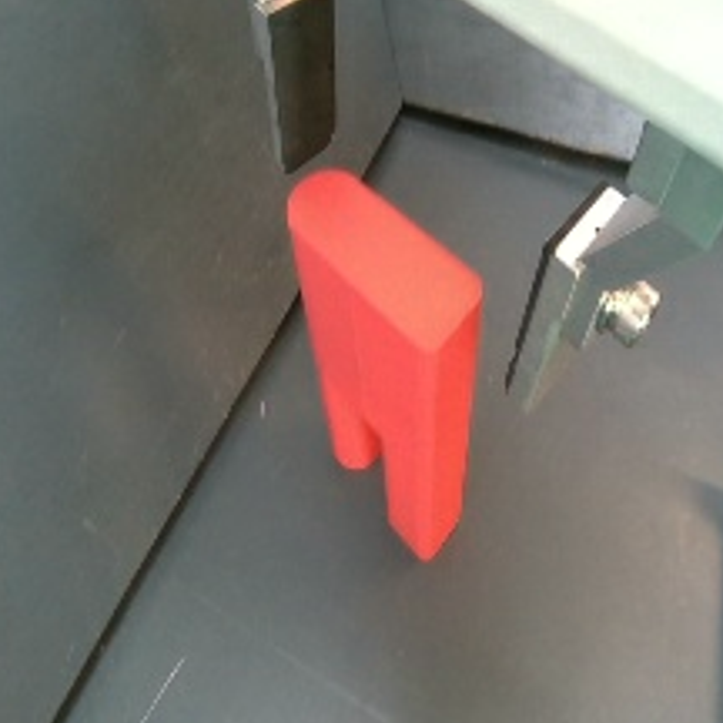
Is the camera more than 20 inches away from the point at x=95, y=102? no
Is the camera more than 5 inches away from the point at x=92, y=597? yes
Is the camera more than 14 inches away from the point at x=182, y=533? no
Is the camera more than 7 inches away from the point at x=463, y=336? no
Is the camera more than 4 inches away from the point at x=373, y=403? yes
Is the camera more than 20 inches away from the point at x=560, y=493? no
